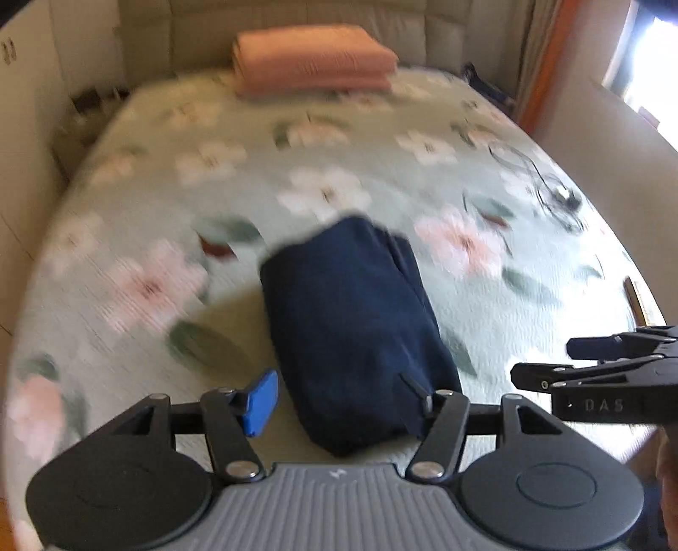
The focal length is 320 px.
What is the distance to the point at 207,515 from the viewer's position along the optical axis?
46mm

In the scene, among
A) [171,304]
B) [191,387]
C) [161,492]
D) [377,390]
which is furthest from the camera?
[171,304]

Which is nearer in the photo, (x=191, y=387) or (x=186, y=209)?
(x=191, y=387)

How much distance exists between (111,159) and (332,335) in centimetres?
89.9

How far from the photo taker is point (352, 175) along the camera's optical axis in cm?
70.5

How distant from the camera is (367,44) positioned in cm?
92.4

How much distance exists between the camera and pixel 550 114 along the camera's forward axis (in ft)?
4.438

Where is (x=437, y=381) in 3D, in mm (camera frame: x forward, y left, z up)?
(406, -138, -108)

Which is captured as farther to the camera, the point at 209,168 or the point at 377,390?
the point at 209,168

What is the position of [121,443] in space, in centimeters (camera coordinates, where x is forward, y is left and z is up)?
(6.0, 5.4, -3.6)

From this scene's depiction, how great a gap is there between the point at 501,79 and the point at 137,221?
7.406 feet

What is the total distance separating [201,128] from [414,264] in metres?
0.790

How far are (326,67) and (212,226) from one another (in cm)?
78.0

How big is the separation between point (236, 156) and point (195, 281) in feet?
1.317

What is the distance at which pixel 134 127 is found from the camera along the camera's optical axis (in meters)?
0.823

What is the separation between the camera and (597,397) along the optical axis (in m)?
0.115

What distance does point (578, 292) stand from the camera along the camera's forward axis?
0.587 m

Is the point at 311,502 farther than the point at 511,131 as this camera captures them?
No

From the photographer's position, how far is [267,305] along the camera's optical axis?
1.349ft

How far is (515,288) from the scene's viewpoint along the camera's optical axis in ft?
1.866

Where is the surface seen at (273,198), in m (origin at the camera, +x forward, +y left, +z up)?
(0.636, 0.132, 0.216)

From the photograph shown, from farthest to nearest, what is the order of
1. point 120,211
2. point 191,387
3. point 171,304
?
point 120,211 > point 171,304 > point 191,387

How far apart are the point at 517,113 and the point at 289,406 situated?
81.72 inches
